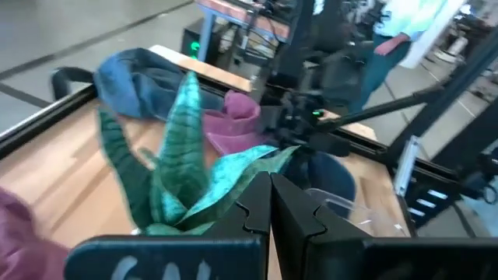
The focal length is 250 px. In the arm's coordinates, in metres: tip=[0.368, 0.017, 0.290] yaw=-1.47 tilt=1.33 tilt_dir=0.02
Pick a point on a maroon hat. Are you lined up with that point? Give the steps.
Maroon hat: at (32, 256)
Where the gripper would land, going straight down: below the picture
Gap right in the picture ~ -0.175 m
Gap up in the picture ~ 0.067 m
Picture right, in the arm's axes = (cos(yaw), sin(yaw)) = (cos(-1.47), sin(-1.47)) = (0.101, -0.995)
Picture up, in the arm's axes = (-sin(yaw), cos(yaw)) = (0.995, 0.101)
Move = gap right * picture right + gap up * picture up = -0.175 * (0.101, -0.995) + 0.067 * (0.995, 0.101) = (0.049, 0.181) m
Goal = tip + move = (0.368, 0.017) + (0.049, 0.181) = (0.417, 0.198) m
Distance to move = sqrt(0.049**2 + 0.181**2) = 0.188 m
Lined up (within 0.02 m)? 0.188 >= 0.02, so no
